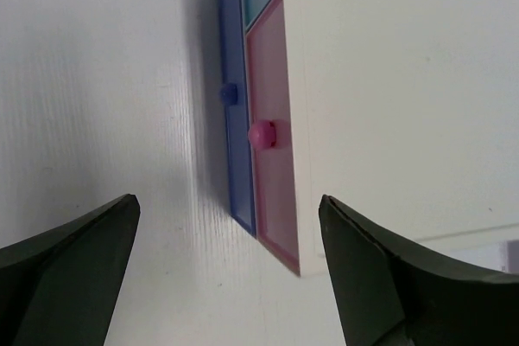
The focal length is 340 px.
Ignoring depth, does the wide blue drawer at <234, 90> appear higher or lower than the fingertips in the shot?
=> higher
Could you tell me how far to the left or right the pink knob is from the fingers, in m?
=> right by 0.018
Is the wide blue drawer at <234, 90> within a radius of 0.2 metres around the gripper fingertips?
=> yes
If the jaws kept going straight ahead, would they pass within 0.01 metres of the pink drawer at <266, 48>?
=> no
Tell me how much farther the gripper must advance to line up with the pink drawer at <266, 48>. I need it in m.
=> 0.108
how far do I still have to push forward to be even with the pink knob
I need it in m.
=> 0.061
